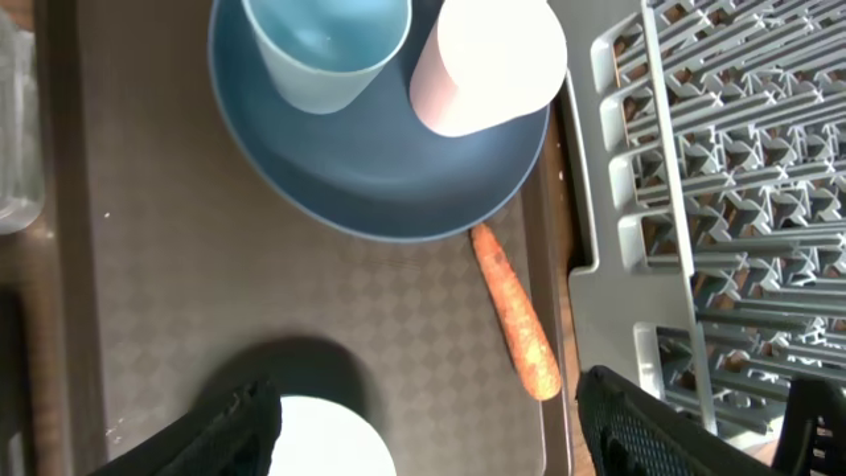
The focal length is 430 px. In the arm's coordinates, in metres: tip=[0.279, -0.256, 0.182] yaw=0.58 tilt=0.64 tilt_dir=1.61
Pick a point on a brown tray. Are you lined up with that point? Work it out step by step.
Brown tray: pixel (159, 263)
Where the gripper would land if lowered straight down: (317, 313)
Offset right in the picture ~ -0.089 m
Offset up in the picture ~ 0.030 m
Picture right, in the arm's axes = (cos(yaw), sin(yaw)) = (cos(0.58), sin(0.58)) = (0.836, 0.548)
Picture up, in the arm's axes = (-sin(yaw), cos(yaw)) = (-0.548, 0.836)
Move = offset right * picture right + offset up * picture up = -0.089 * (0.836, 0.548) + 0.030 * (-0.548, 0.836) = (-0.091, -0.024) m
New position = tip + move = (0.279, -0.256) + (-0.091, -0.024) = (0.188, -0.280) m
Distance to move = sqrt((-0.091)**2 + (-0.024)**2) = 0.094 m
Lined up (within 0.02 m)? 0.094 >= 0.02, so no
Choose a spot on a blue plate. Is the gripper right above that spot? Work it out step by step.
Blue plate: pixel (382, 184)
Where the gripper would land if lowered straight down: (317, 313)
Offset right in the picture ~ 0.040 m
Offset up in the picture ~ 0.084 m
Picture right, in the arm's axes = (cos(yaw), sin(yaw)) = (cos(0.58), sin(0.58)) = (0.836, 0.548)
Picture up, in the arm's axes = (-sin(yaw), cos(yaw)) = (-0.548, 0.836)
Move = offset right * picture right + offset up * picture up = 0.040 * (0.836, 0.548) + 0.084 * (-0.548, 0.836) = (-0.013, 0.092) m
New position = tip + move = (0.279, -0.256) + (-0.013, 0.092) = (0.266, -0.164) m
Distance to move = sqrt((-0.013)**2 + 0.092**2) = 0.093 m
Lined up (within 0.02 m)? 0.093 >= 0.02, so no
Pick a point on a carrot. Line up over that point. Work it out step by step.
Carrot: pixel (517, 317)
Where the gripper would land if lowered straight down: (317, 313)
Offset right in the picture ~ 0.130 m
Offset up in the picture ~ -0.004 m
Picture right, in the arm's axes = (cos(yaw), sin(yaw)) = (cos(0.58), sin(0.58)) = (0.836, 0.548)
Picture up, in the arm's axes = (-sin(yaw), cos(yaw)) = (-0.548, 0.836)
Move = offset right * picture right + offset up * picture up = 0.130 * (0.836, 0.548) + (-0.004) * (-0.548, 0.836) = (0.111, 0.068) m
New position = tip + move = (0.279, -0.256) + (0.111, 0.068) = (0.390, -0.188) m
Distance to move = sqrt(0.111**2 + 0.068**2) = 0.130 m
Lined up before moving (within 0.02 m)? 0.130 >= 0.02, so no
